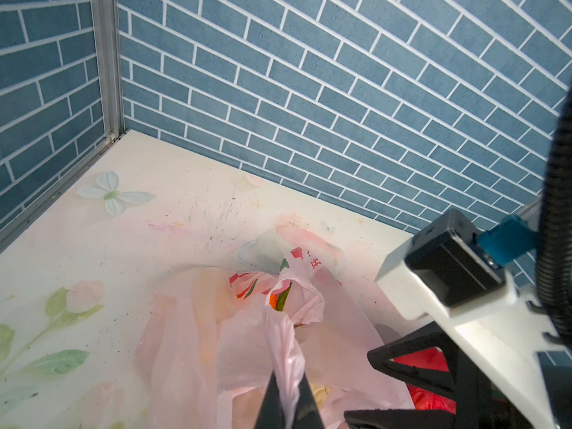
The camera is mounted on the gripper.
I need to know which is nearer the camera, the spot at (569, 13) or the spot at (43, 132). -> spot at (43, 132)
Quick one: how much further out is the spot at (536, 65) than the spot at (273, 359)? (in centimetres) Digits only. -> 47.2
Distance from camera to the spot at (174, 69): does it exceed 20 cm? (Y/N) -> Y.
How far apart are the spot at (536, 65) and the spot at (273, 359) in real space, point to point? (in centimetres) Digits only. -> 81.4
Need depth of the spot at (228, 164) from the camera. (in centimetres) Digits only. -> 67.4
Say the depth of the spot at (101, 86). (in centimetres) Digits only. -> 54.9
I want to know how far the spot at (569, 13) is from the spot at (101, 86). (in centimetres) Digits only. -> 96.5
